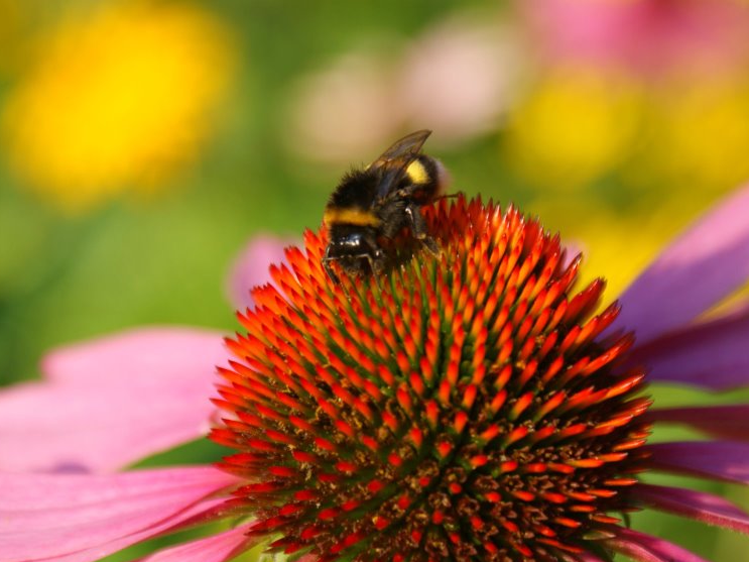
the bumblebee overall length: 1.5 centimetres
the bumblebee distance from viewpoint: 15.5 centimetres
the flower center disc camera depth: 14.6 centimetres
